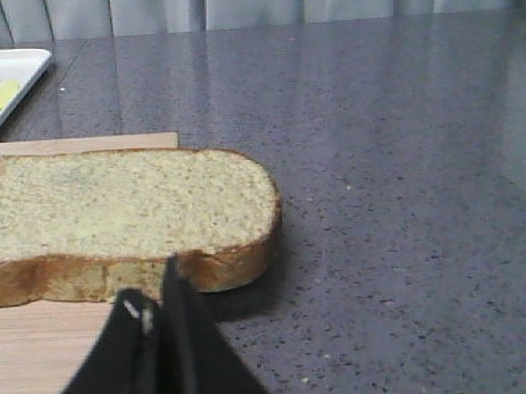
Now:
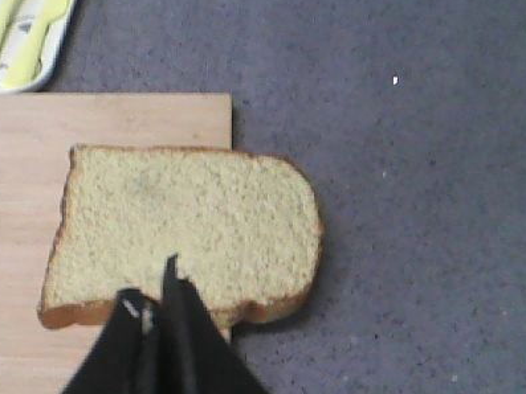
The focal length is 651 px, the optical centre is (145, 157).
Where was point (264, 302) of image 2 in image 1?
[211, 251]
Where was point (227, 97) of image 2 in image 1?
[174, 134]
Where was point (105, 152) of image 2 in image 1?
[33, 159]
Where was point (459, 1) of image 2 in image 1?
[404, 81]
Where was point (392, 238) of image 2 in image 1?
[367, 233]
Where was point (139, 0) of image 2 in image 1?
[88, 96]
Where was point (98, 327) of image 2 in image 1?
[5, 311]
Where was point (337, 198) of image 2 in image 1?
[299, 208]
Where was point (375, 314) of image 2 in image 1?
[357, 295]
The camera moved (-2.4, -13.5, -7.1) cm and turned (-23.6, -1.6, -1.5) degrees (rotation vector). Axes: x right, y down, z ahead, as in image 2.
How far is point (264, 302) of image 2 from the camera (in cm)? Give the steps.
Same point in image 1: (211, 251)
Lens distortion: small
Without the rotation = (211, 251) rotated by (23.6, 1.6, 1.5) degrees = (233, -20)
Shift in y = -20 - 302 = -322 px
Pixels from centre = -20 - 157 = -177 px
Depth = (focal length * move down - pixels from centre * move ahead) / shift = (651 * (-13.5) - (-177) * (-7.1)) / (-322) = (-8788.5 - 1256.7) / (-322) = -10045.2 / (-322) = 31.2 cm
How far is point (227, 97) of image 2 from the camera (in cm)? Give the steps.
Same point in image 1: (174, 134)
Lens distortion: small
Without the rotation = (174, 134) rotated by (23.6, 1.6, 1.5) degrees = (201, -154)
Shift in y = -154 - 97 = -251 px
Pixels from centre = -154 - 157 = -311 px
Depth = (focal length * move down - pixels from centre * move ahead) / shift = (651 * (-13.5) - (-311) * (-7.1)) / (-251) = (-8788.5 - 2208.1) / (-251) = -10996.6 / (-251) = 43.8 cm
